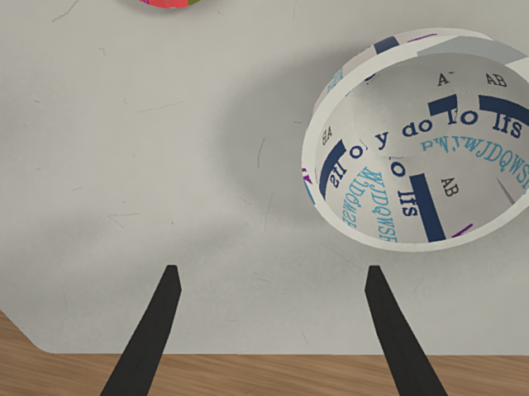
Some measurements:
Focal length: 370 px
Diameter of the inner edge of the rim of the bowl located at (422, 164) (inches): 3.1 inches
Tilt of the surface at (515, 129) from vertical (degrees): 16°
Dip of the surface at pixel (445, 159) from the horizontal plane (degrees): 53°
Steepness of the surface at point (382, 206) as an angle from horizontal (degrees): 73°
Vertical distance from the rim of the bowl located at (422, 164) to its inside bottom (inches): 1.7 inches
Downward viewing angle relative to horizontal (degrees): 53°
